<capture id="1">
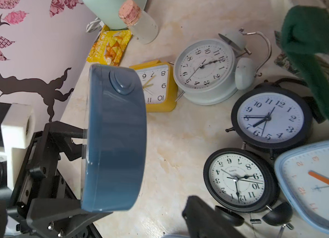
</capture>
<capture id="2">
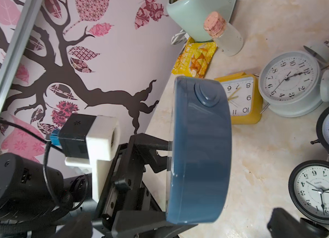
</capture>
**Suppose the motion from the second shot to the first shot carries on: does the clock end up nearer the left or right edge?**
Left

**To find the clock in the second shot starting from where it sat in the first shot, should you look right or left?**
Right

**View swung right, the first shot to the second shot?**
No

